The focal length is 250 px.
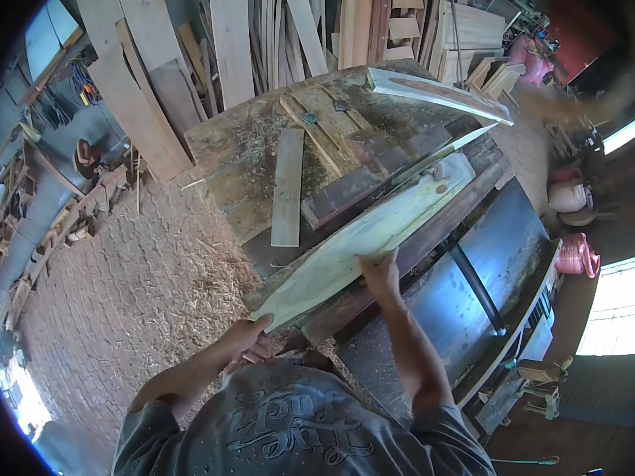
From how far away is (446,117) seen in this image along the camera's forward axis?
2.632 ft

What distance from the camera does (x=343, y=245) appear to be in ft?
1.888

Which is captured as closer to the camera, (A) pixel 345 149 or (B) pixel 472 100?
(A) pixel 345 149

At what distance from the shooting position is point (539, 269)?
68.9 cm

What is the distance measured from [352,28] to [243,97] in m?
0.986

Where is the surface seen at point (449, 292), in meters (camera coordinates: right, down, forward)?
(0.389, 0.166, 0.642)

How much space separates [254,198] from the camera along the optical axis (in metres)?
0.610

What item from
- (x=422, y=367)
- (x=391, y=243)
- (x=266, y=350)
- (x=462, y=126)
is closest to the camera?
(x=422, y=367)

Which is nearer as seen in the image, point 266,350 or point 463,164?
point 266,350

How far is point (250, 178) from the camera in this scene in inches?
24.49

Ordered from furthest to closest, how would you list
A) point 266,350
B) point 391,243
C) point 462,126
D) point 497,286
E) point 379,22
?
point 379,22, point 462,126, point 497,286, point 391,243, point 266,350

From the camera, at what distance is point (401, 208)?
0.618 m

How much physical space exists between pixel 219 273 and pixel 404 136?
1199mm

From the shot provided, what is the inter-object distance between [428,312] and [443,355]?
0.153 metres

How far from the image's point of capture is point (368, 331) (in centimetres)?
59.0

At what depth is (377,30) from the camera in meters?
1.363

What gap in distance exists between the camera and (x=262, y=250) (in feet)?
1.897

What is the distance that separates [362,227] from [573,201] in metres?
3.055

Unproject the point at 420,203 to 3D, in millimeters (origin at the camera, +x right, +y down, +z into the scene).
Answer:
(287, -97, 635)

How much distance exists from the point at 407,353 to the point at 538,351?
3.079 feet

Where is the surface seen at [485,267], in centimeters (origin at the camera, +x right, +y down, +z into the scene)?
(56.8, 10.4, 69.0)

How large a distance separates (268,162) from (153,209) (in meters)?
1.276
